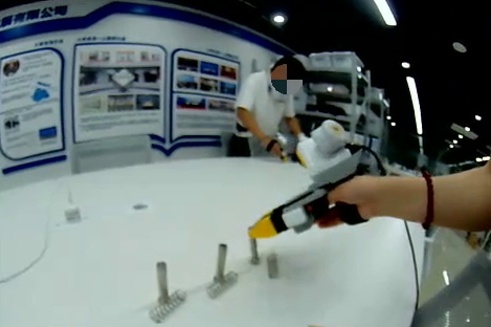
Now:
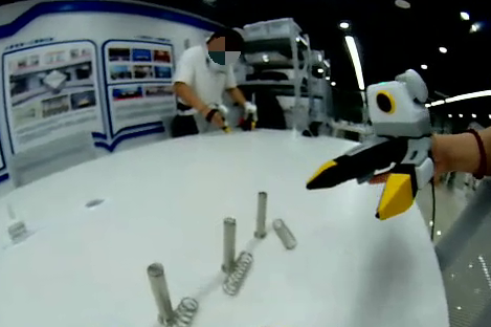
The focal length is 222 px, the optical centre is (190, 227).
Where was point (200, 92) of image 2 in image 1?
[259, 119]
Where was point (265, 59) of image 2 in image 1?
[329, 89]
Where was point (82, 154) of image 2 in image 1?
[139, 153]
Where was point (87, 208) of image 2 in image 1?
[134, 209]
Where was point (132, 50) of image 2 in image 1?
[200, 62]
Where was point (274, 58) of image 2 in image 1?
[337, 89]
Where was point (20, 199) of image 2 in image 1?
[77, 187]
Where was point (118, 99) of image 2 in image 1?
[182, 107]
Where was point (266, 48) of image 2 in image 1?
[328, 80]
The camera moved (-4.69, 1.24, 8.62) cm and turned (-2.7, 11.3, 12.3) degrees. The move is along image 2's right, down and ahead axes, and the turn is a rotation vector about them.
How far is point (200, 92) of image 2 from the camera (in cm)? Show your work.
Same point in image 1: (259, 119)
Lens distortion: too large to triangulate
Depth by eye ≈ 129.2 cm
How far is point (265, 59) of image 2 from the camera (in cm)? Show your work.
Same point in image 1: (329, 89)
Lens distortion: too large to triangulate
Depth by eye ≈ 284.0 cm
